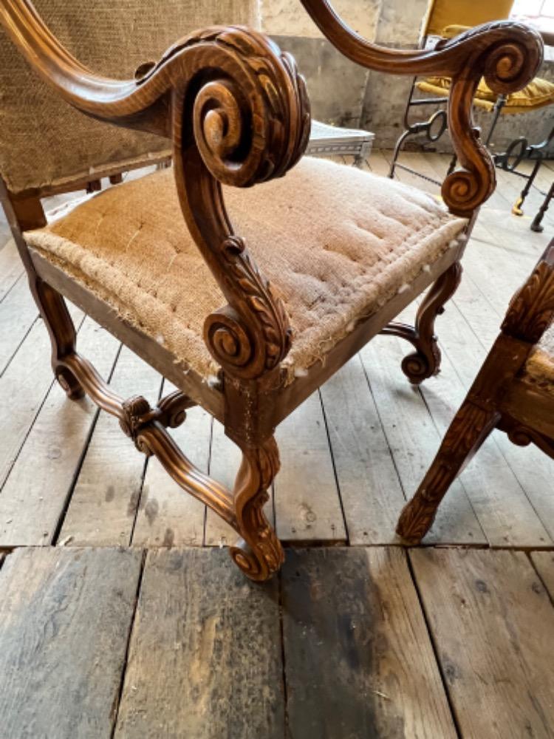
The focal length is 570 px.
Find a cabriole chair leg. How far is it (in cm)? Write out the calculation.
Position in the image: (445, 469)
Edge pixels: (403, 539), (481, 409)
Size in the image = sqrt((481 - 403)**2 + (539 - 409)**2) = 152 px
Real size ~ 29.0 cm
Distance from the camera = focal length * real size / size in the image = 570 * 29.0 / 152 = 108.8 cm
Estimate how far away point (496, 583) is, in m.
1.166
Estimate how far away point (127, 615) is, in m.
1.070
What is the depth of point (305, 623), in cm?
108.2
